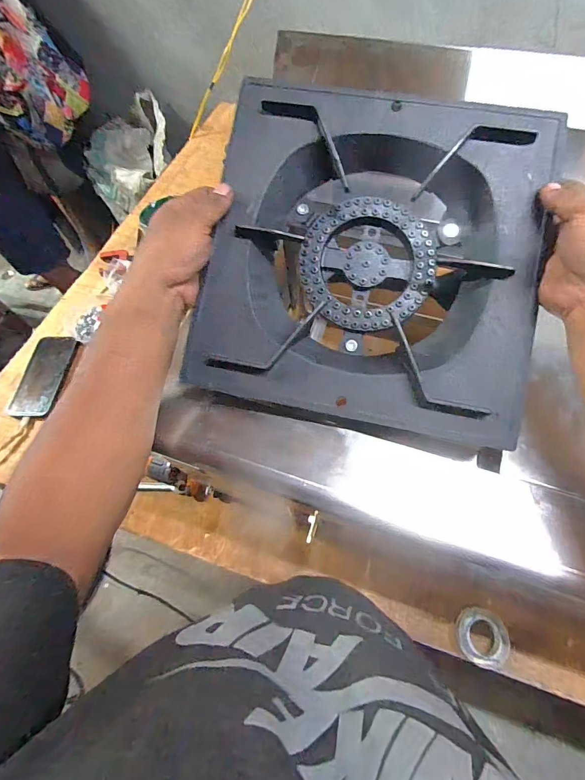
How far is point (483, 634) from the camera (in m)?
0.481
